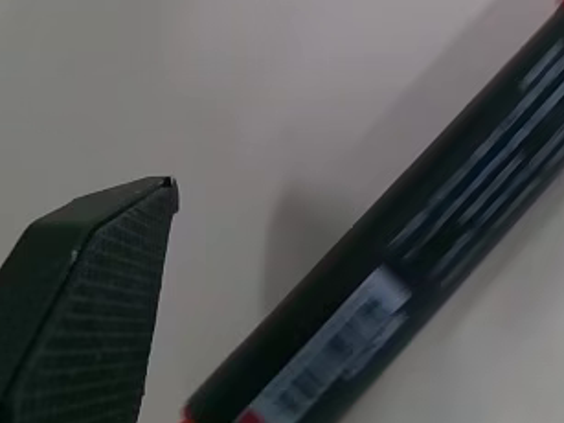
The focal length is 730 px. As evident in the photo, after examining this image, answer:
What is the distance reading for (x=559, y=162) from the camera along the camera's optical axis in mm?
114

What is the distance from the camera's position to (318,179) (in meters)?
0.134

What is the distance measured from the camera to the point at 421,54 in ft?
0.432

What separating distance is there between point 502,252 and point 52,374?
0.283 feet

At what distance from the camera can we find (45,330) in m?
0.065

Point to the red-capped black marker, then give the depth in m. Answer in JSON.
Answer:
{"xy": [456, 186], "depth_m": 0.113}

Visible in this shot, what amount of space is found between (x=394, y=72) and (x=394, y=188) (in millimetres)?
27

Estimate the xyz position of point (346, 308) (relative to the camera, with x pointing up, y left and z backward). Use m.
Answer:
(-0.015, -0.010, -0.114)

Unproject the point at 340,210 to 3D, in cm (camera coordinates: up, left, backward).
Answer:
(0.0, -1.1, -13.3)

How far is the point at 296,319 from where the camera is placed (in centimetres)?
11.5

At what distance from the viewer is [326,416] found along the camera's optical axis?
114 mm

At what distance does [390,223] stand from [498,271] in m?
0.027

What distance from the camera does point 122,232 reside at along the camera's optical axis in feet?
0.270

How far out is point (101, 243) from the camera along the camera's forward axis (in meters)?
0.077

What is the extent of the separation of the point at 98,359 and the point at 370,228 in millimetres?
52
